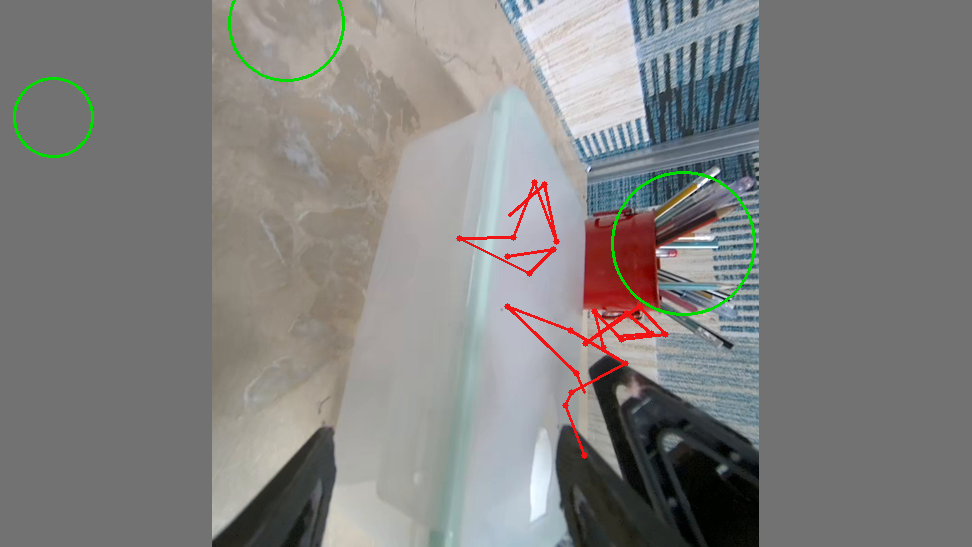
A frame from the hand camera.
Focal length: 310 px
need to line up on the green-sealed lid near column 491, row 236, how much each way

Right 1.6 cm and up 4.5 cm.

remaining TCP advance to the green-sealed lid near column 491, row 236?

4.6 cm.

